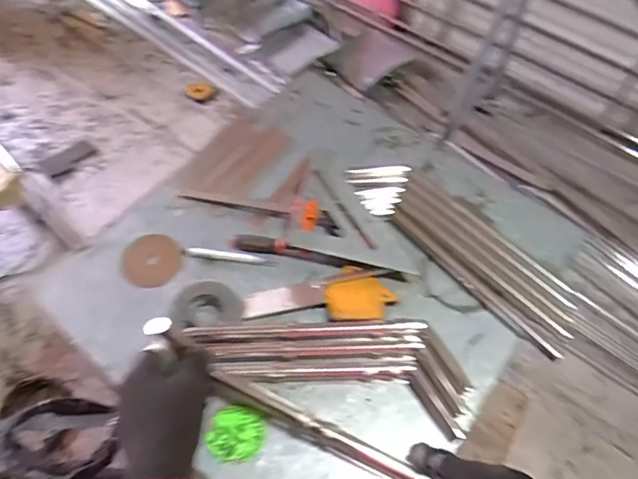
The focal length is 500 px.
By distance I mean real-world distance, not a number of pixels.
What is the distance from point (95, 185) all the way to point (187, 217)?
4.349 feet

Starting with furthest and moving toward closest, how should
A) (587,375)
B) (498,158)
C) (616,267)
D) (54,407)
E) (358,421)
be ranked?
(498,158) > (616,267) > (587,375) > (54,407) > (358,421)

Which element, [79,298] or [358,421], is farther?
[79,298]

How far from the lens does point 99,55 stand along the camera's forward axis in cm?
231.0

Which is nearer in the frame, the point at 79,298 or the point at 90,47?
the point at 79,298

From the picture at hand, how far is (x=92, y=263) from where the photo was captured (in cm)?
68.0

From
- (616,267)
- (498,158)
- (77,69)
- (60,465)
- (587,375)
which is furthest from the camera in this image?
(77,69)

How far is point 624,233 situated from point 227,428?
1.918 m

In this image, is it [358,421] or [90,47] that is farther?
[90,47]

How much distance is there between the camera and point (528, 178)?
201.8cm

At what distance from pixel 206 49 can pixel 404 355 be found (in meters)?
2.088

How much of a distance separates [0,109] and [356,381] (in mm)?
2242

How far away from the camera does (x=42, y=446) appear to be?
1.363 m

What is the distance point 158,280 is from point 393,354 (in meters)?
0.330

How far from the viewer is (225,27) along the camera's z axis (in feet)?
8.199

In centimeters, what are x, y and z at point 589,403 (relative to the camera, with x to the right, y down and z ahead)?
(84.1, 51.0, 154.6)

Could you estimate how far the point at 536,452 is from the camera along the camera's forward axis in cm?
142.7

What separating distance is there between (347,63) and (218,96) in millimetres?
608

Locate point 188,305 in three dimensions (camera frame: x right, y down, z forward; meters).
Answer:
(-0.174, 0.088, 0.664)

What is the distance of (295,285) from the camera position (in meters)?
0.675

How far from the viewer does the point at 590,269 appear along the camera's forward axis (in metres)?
1.790

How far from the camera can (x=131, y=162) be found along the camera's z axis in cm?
194.4

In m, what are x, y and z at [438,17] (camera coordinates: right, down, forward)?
(0.556, -1.036, 2.316)
